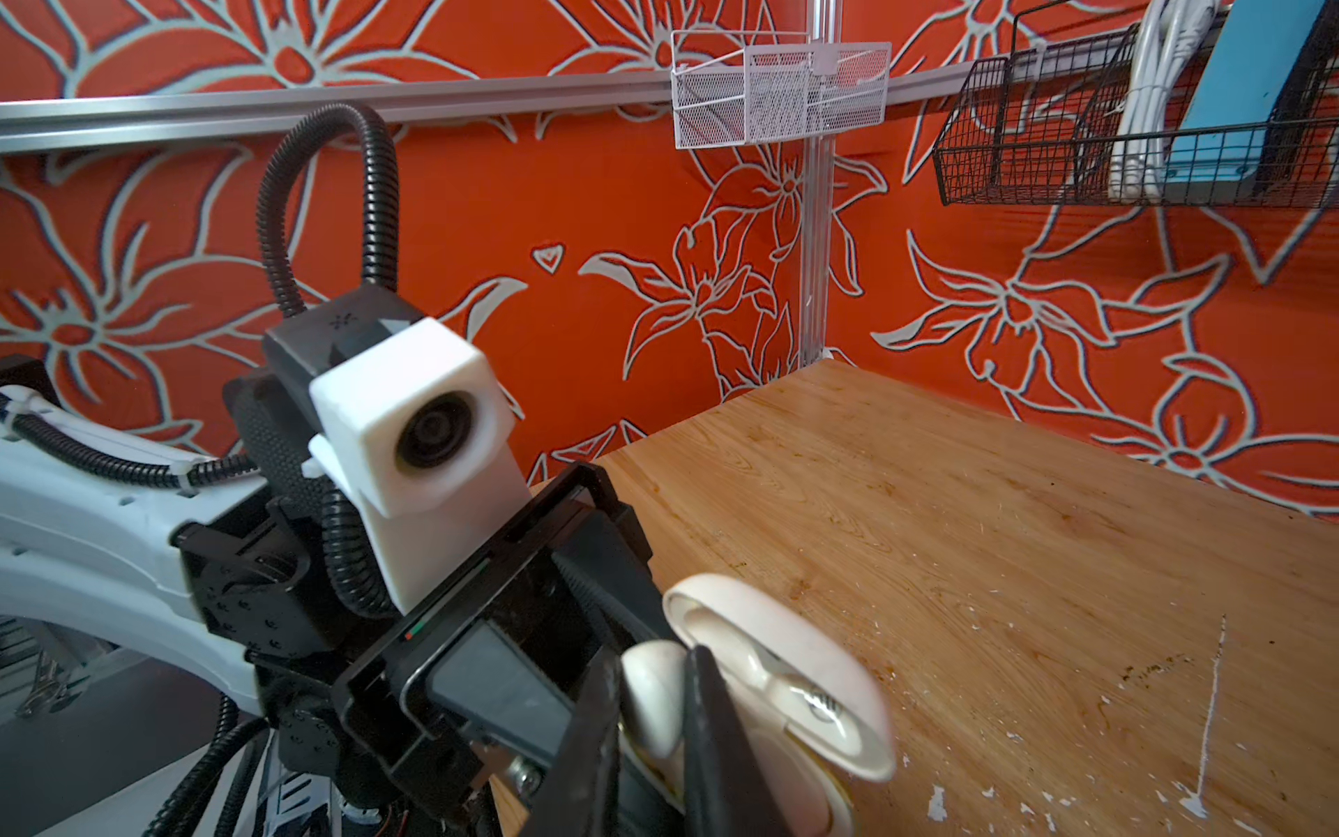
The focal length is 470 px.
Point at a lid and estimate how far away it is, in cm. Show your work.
Pixel: (797, 672)
Edge pixels: (763, 705), (819, 630)
Span in pixels = sqrt((819 - 763)^2 + (705 - 630)^2) = 94 px
Physical span: about 1.9 cm
Depth = focal length * physical span / span in pixels = 470 * 1.9 / 94 = 9.5 cm
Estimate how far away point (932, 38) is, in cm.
60.3
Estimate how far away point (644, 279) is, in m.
0.689
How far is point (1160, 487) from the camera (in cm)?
49.0
